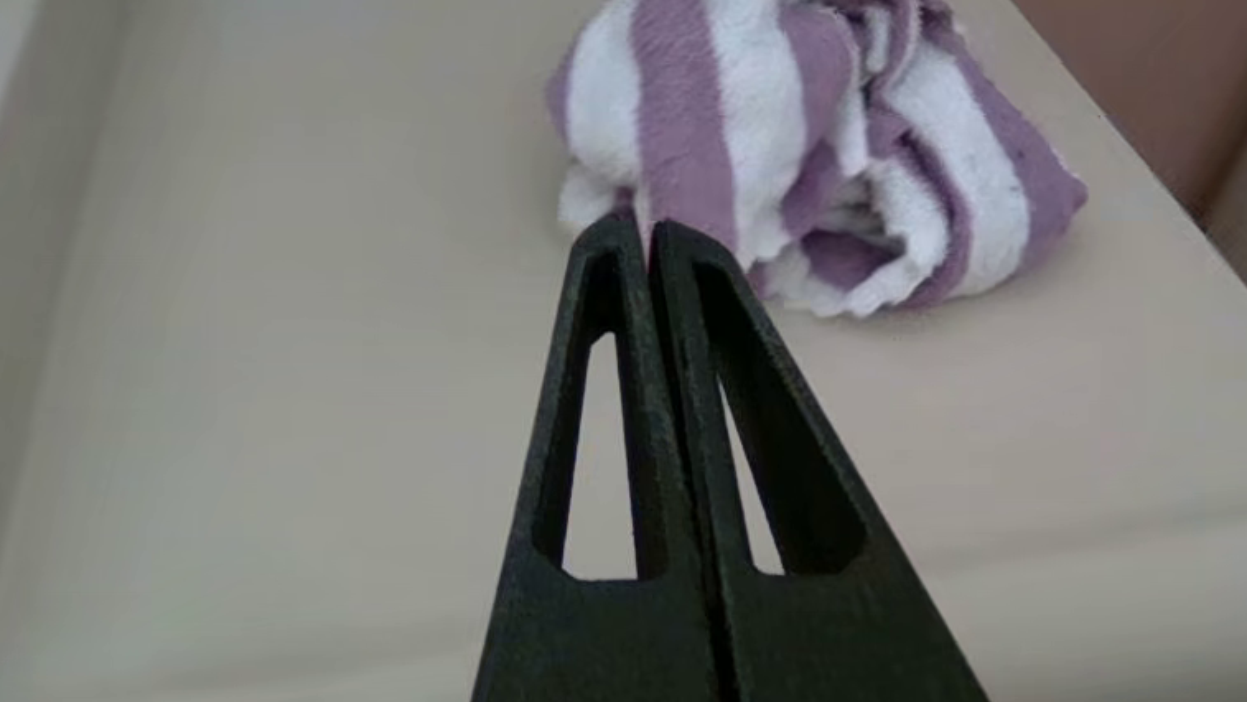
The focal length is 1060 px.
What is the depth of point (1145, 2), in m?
0.599
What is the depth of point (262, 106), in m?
0.380
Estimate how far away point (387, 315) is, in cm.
31.3
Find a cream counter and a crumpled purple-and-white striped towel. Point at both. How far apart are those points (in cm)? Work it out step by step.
Cream counter: pixel (343, 239), depth ~ 33.4 cm
Crumpled purple-and-white striped towel: pixel (806, 91), depth ~ 27.9 cm
Offset across the image ~ 13.9 cm
Depth offset = 33.4 - 27.9 = 5.5 cm
Total distance = sqrt(offset across the image**2 + depth offset**2) = sqrt(13.9**2 + 5.5**2) = 14.9 cm
